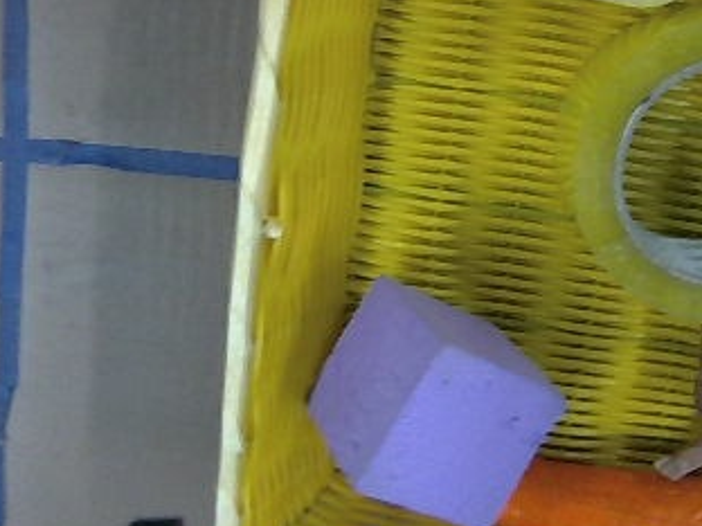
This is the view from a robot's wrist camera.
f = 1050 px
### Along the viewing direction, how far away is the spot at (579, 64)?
The camera's distance to the spot at (579, 64) comes out to 15.5 inches.

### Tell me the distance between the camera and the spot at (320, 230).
From the viewpoint of this photo, the spot at (320, 230) is 15.2 inches away.

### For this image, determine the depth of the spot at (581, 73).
The camera depth at the spot at (581, 73) is 15.4 inches.

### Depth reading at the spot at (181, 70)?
The camera's distance to the spot at (181, 70) comes out to 16.1 inches.

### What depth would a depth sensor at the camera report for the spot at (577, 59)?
In camera coordinates, the spot at (577, 59) has a depth of 15.5 inches.

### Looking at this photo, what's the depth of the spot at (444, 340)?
The estimated depth of the spot at (444, 340) from the camera is 13.7 inches.

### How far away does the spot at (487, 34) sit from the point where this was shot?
In camera coordinates, the spot at (487, 34) has a depth of 15.4 inches.

